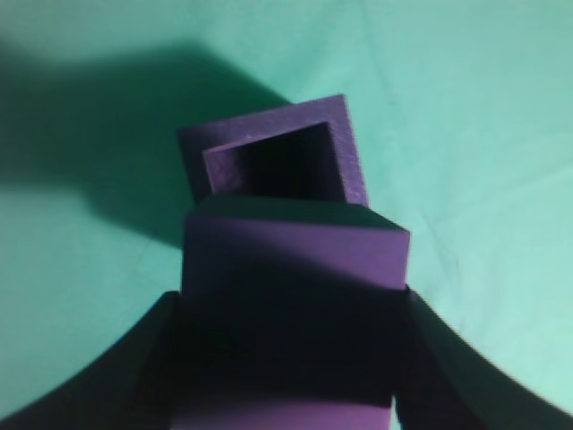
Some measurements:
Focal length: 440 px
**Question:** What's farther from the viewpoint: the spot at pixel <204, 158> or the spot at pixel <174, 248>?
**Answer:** The spot at pixel <174, 248>

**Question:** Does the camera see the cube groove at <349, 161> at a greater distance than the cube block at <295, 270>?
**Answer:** Yep

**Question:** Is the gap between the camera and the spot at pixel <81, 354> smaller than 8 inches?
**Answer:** Nope

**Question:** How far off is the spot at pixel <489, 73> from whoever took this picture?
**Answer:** 12.5 inches

